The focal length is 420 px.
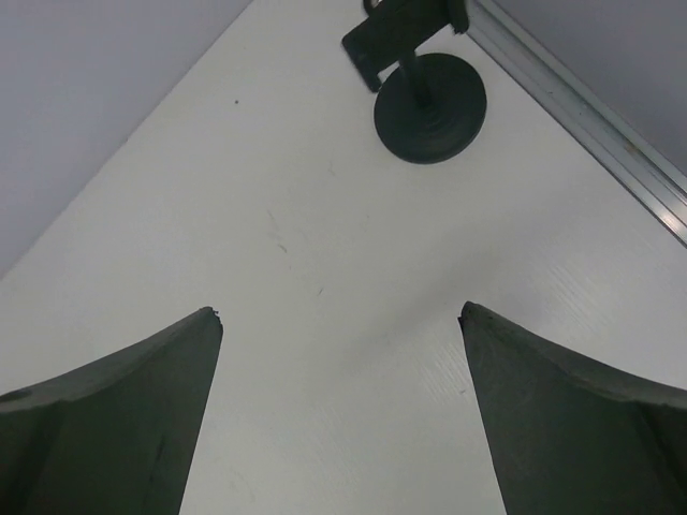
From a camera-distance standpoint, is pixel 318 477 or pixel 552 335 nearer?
pixel 552 335

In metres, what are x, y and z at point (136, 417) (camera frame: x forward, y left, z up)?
(0.089, 0.045, -0.033)

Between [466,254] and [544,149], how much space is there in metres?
0.12

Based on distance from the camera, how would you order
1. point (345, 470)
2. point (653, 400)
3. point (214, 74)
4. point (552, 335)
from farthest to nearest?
point (214, 74) > point (345, 470) > point (552, 335) > point (653, 400)

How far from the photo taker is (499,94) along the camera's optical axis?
1.313ft

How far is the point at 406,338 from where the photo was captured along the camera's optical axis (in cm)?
41.6

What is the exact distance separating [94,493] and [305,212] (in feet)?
1.33

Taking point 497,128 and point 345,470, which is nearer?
point 497,128

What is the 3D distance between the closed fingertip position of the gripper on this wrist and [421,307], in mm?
275

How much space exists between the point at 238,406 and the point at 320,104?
14.07 inches

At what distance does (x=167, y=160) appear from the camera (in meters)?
0.55

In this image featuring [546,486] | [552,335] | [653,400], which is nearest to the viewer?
[653,400]

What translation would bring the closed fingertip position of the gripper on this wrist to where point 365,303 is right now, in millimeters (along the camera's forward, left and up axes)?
(285, -23, -24)

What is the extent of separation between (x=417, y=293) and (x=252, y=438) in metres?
0.25

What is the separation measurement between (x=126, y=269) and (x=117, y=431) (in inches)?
21.44

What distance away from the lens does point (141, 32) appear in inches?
18.86

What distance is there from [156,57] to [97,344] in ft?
1.27

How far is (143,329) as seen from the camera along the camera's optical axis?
54.4cm

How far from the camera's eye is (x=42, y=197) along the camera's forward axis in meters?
0.58

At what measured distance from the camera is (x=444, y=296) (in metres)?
0.41

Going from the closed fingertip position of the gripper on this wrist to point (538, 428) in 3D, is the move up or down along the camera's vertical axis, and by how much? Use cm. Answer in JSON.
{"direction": "down", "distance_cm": 1.9}

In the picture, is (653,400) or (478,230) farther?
(478,230)

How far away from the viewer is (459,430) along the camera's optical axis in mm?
390

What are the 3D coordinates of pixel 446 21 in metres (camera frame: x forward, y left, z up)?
(0.246, -0.060, 0.143)

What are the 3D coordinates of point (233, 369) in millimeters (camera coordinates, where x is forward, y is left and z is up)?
(488, 130, -124)

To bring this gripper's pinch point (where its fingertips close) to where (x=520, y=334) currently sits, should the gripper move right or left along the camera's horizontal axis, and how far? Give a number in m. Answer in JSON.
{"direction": "right", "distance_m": 0.047}

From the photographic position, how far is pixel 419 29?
0.25 meters
